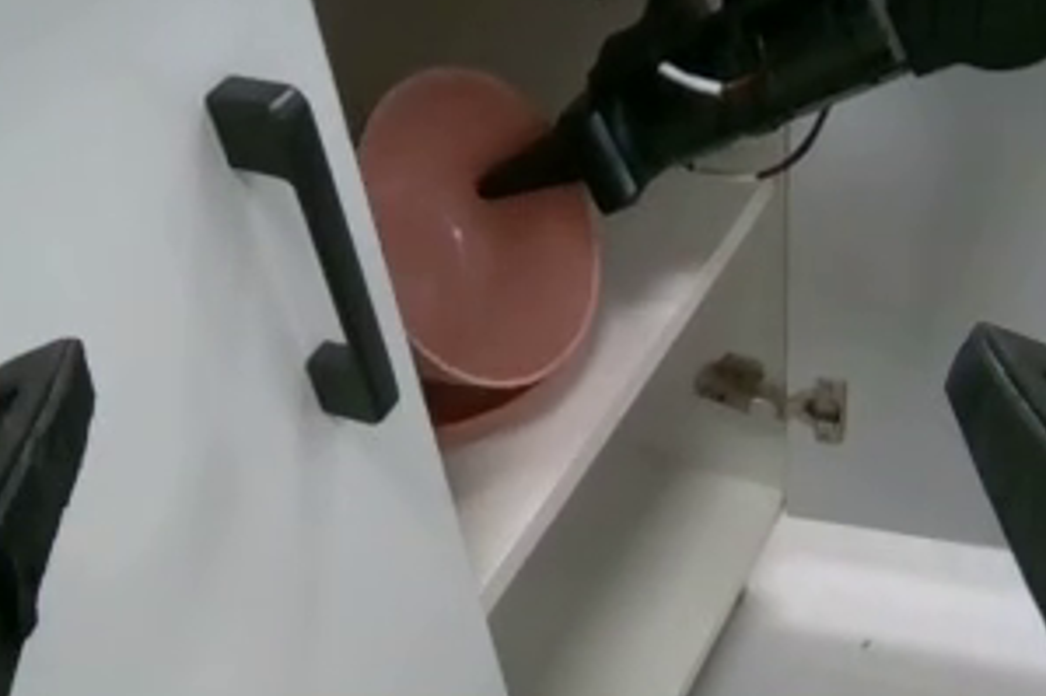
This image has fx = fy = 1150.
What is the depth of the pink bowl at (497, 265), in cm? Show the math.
Real size ≈ 15.1 cm
Edge pixels: (442, 66), (530, 383)
Size in the image = √((530 - 442)² + (383 - 66)²) = 329 px
Distance from the camera = focal length × real size / size in the image = 1150 × 15.1 / 329 = 52.8 cm
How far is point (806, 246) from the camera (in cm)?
68.9
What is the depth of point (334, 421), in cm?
32.2
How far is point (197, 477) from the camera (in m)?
0.27
